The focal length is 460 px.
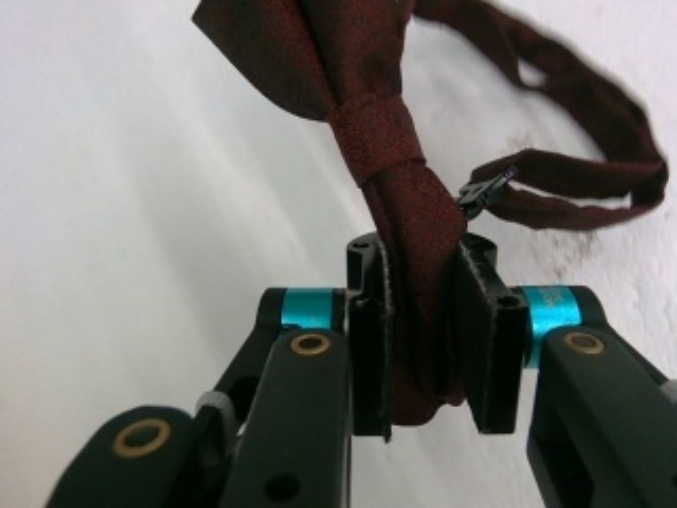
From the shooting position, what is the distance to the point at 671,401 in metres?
0.060

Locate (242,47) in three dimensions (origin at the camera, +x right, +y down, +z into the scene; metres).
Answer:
(-0.020, -0.044, 0.100)

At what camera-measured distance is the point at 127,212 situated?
0.176 meters

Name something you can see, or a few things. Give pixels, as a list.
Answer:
- bow tie (403, 202)

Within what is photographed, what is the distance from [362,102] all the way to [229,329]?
0.093 meters

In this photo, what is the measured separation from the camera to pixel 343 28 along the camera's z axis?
0.094 m

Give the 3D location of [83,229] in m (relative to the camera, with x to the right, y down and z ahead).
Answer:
(-0.094, -0.009, 0.176)

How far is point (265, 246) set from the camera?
0.165 metres

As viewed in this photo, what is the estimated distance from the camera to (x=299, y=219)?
0.548ft

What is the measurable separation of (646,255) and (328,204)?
0.363ft

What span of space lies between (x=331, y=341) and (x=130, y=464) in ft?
0.100

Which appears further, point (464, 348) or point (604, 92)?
point (604, 92)

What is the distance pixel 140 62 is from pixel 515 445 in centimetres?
20.3

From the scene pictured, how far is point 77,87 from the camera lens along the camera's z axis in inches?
7.74

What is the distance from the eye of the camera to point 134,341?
0.161 meters

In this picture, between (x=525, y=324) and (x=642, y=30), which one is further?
(x=642, y=30)

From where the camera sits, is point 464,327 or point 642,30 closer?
point 464,327

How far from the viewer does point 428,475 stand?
0.137 meters
